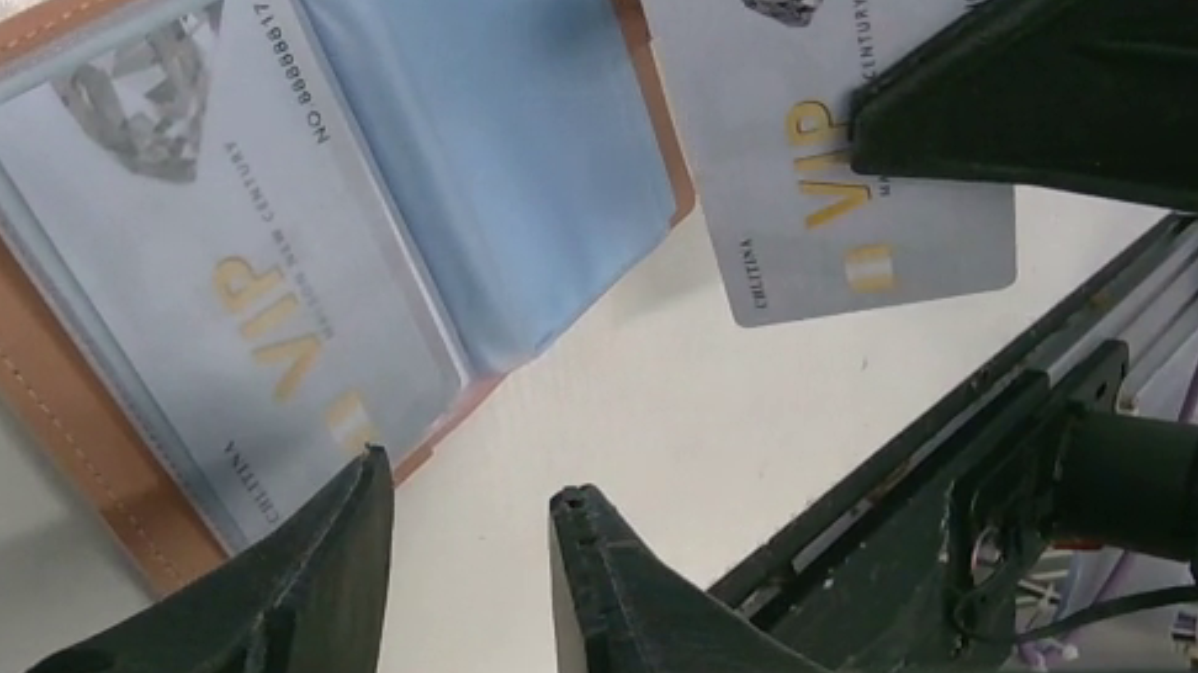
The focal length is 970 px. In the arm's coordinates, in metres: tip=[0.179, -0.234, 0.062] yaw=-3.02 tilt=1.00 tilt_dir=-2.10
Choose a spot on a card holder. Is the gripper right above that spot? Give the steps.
Card holder: at (274, 188)
Spot straight below the gripper: (337, 466)
Gap right in the picture ≈ -0.011 m
Gap up in the picture ≈ 0.050 m
Picture right, in the arm's axes = (cos(yaw), sin(yaw)) = (cos(-3.02), sin(-3.02)) = (-0.993, -0.121)
Picture up, in the arm's axes = (-sin(yaw), cos(yaw)) = (0.121, -0.993)
Move = gap right · picture right + gap up · picture up = -0.011 · (-0.993, -0.121) + 0.050 · (0.121, -0.993) = (0.017, -0.048) m
Target = tip + move = (0.179, -0.234) + (0.017, -0.048) = (0.196, -0.282) m
Length of the move = √(0.017² + (-0.048)²) = 0.051 m
Lined up (within 0.02 m)? 0.051 ≥ 0.02, so no
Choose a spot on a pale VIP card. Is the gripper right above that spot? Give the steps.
Pale VIP card: at (193, 173)
Spot straight below the gripper: (337, 466)
Gap right in the picture ≈ -0.026 m
Gap up in the picture ≈ 0.052 m
Picture right, in the arm's axes = (cos(yaw), sin(yaw)) = (cos(-3.02), sin(-3.02)) = (-0.993, -0.121)
Picture up, in the arm's axes = (-sin(yaw), cos(yaw)) = (0.121, -0.993)
Move = gap right · picture right + gap up · picture up = -0.026 · (-0.993, -0.121) + 0.052 · (0.121, -0.993) = (0.032, -0.048) m
Target = tip + move = (0.179, -0.234) + (0.032, -0.048) = (0.211, -0.282) m
Length of the move = √(0.032² + (-0.048)²) = 0.058 m
Lined up (within 0.02 m)? 0.058 ≥ 0.02, so no
